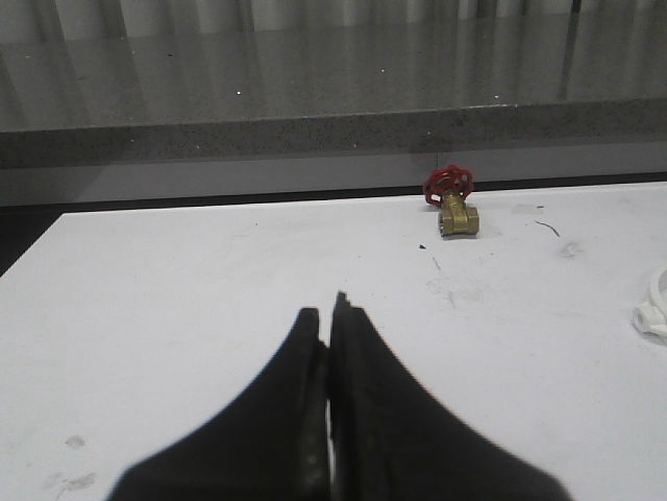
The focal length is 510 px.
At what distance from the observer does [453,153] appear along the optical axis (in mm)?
557

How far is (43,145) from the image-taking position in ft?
1.79

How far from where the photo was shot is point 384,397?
8.1 cm

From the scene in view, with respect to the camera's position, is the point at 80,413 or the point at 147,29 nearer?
the point at 80,413

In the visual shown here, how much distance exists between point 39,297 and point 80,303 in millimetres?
40

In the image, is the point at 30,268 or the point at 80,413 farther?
the point at 30,268

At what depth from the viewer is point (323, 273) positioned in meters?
0.45

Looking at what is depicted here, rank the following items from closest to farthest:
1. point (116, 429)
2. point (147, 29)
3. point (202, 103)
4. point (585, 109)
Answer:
point (116, 429) → point (585, 109) → point (202, 103) → point (147, 29)

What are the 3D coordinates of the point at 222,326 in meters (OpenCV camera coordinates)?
(-0.085, 0.075, 0.389)

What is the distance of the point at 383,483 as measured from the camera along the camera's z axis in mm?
61

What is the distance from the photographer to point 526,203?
546mm

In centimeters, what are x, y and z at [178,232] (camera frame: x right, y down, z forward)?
(-15.9, 0.5, 52.4)

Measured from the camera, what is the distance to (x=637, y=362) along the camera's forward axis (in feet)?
1.10

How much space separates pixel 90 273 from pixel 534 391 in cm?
37.6

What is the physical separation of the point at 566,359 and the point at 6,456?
348 mm

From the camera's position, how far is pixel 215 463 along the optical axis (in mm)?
61

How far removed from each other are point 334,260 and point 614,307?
22.6cm

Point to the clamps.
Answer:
[653, 309]
